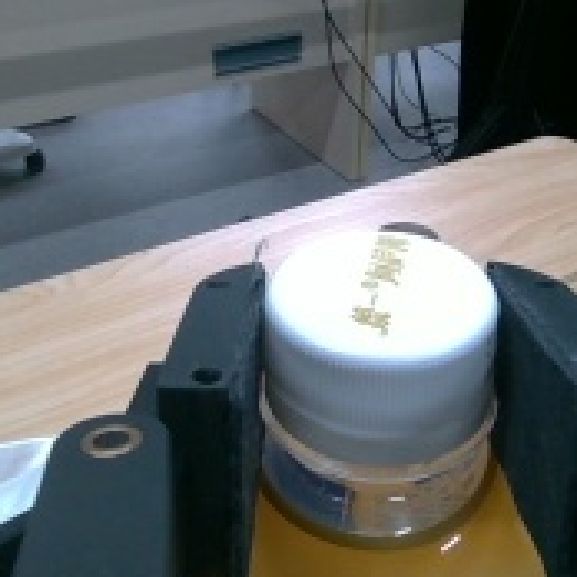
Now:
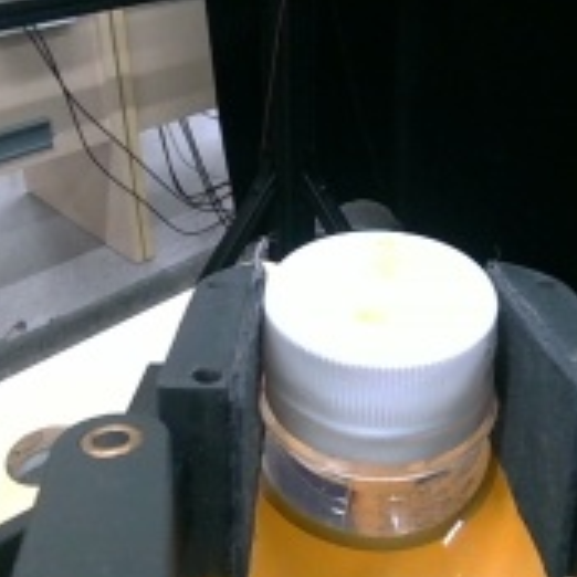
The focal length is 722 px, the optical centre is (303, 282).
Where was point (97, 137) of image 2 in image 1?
[342, 55]
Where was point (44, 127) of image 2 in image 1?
[297, 40]
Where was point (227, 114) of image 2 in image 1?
[467, 45]
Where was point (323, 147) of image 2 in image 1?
[554, 86]
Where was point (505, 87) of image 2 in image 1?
out of view
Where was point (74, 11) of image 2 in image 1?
out of view
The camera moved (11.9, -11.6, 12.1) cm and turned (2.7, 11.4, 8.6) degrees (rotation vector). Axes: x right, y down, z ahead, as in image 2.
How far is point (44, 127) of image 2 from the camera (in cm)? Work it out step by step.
Same point in image 1: (297, 40)
Lens distortion: small
Without the rotation = (297, 40) rotated by (-2.7, -11.4, -8.6) degrees = (118, 86)
Parallax in x = 118 − 44 = 74 px
Pixels from centre = 118 − 303 = -185 px
Depth = (focal length × move right − pixels from centre × move ahead) ÷ parallax = (722 × 11.9 − (-185) × 12.1) ÷ 74 = (8591.8 − (-2238.5)) ÷ 74 = 10830.3 ÷ 74 = 146.4 cm
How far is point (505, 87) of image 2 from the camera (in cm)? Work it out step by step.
Same point in image 1: out of view, so can't triangulate
Depth by eye ≈ 125.7 cm
